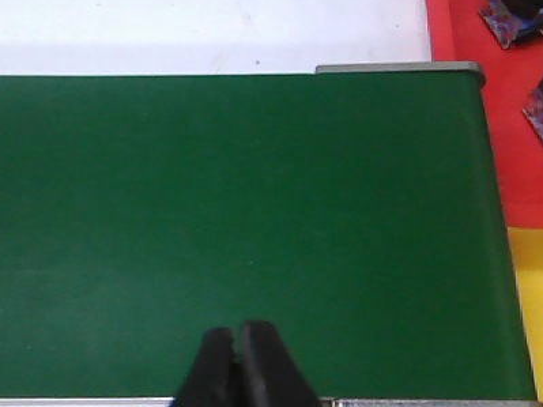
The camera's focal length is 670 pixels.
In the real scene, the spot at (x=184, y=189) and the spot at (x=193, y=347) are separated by 0.070 meters, point to point.
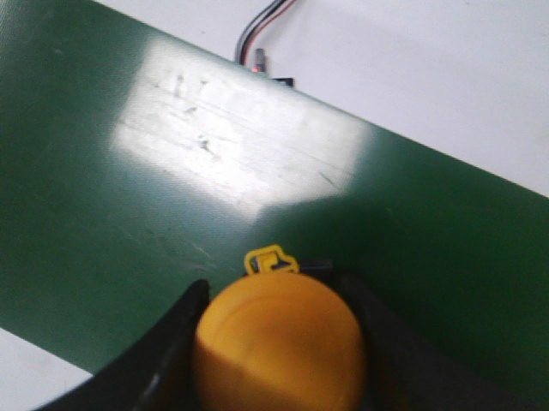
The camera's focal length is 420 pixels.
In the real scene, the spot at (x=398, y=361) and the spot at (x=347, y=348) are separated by 0.016 meters, point to point.
